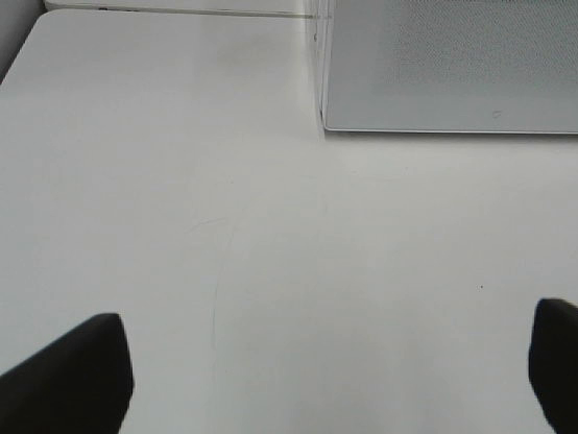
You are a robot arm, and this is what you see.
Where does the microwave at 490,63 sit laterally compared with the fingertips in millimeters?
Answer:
right: 154 millimetres
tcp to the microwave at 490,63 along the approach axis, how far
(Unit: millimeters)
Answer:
about 405 millimetres
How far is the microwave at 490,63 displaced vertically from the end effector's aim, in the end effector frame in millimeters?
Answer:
up: 44 millimetres
